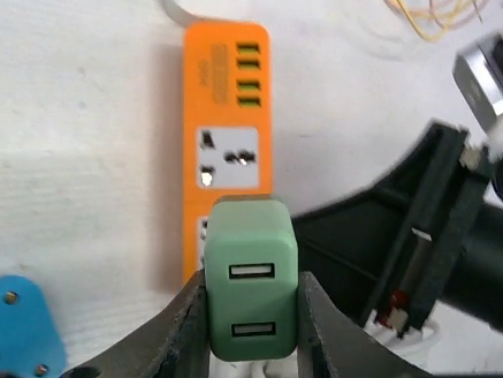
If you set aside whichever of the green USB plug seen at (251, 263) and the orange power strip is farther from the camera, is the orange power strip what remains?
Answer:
No.
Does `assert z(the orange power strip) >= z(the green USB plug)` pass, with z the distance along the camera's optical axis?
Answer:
Yes.
